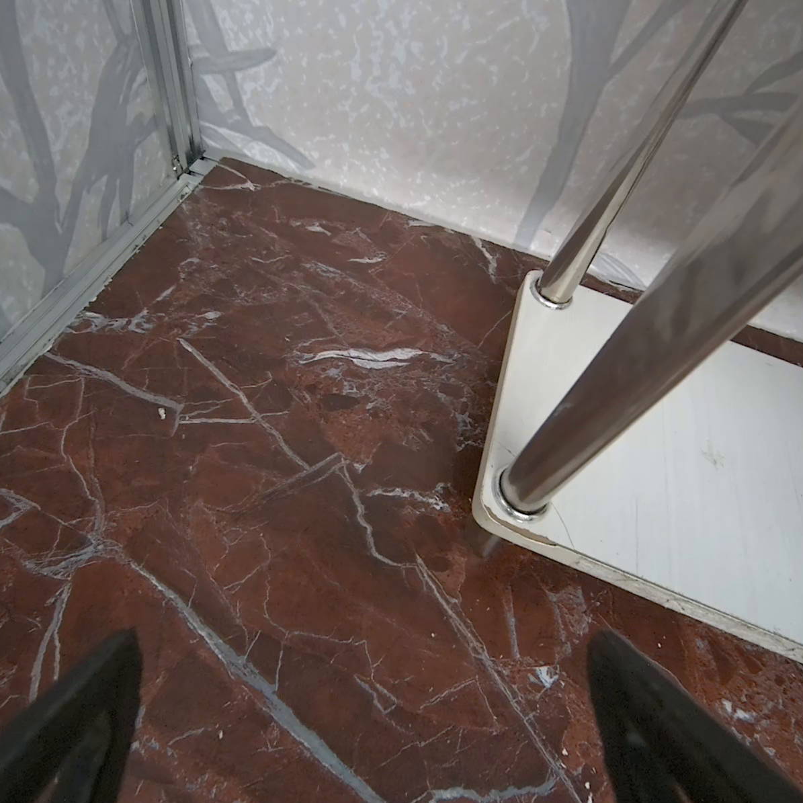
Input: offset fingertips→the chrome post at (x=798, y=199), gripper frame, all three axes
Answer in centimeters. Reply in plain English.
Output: 9.8 centimetres to the right, 8.0 centimetres up and 4.7 centimetres forward from the fingertips.
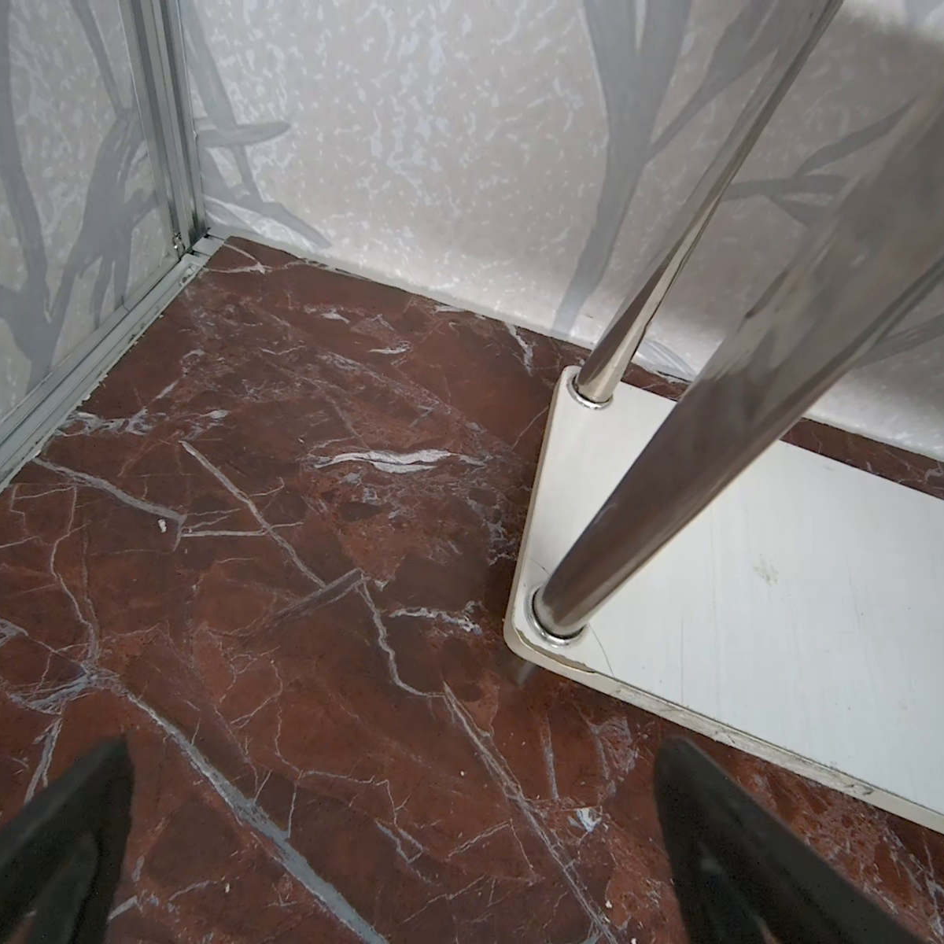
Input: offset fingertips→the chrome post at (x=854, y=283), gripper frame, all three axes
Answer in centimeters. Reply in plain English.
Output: 9.8 centimetres to the right, 7.1 centimetres up and 5.4 centimetres forward from the fingertips.
